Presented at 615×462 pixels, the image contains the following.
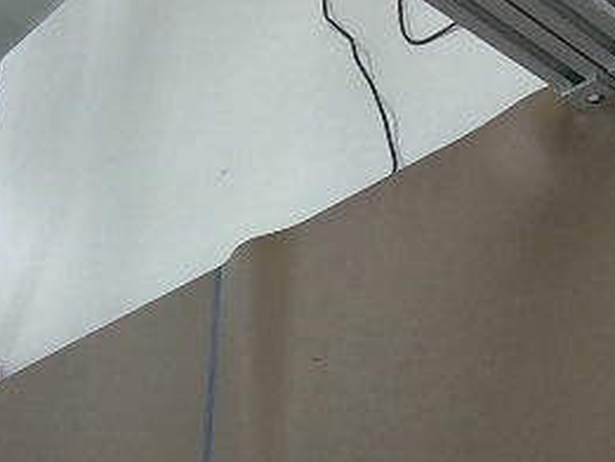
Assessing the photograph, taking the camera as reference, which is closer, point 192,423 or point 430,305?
point 430,305

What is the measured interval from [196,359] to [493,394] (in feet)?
1.049

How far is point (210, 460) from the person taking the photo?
817 mm

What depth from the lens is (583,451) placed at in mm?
565

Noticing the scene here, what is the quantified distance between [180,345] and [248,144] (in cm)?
29.4

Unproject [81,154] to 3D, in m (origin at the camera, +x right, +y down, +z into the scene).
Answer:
(-0.290, -0.099, 1.435)

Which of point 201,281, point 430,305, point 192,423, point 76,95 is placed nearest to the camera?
point 430,305

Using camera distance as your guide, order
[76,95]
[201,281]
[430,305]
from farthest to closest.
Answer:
[76,95] > [201,281] > [430,305]

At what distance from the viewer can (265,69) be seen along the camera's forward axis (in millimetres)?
1154

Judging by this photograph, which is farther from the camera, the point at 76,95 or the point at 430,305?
the point at 76,95

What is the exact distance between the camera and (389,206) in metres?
0.753

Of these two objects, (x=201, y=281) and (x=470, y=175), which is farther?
(x=201, y=281)

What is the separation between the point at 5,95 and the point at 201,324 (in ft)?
3.152

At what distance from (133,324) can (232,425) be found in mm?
197

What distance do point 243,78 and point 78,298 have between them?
1.097 ft

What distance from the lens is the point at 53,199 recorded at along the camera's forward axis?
1456 mm

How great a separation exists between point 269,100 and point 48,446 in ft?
1.309

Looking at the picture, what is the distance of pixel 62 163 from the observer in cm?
146.9

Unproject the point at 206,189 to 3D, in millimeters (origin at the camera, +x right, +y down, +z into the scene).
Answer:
(-106, -44, 1165)

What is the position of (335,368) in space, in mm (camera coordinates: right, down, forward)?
(19, 93, 742)

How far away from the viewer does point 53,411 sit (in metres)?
1.035

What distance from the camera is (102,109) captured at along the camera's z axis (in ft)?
4.694

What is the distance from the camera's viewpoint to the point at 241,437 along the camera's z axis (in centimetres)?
79.8
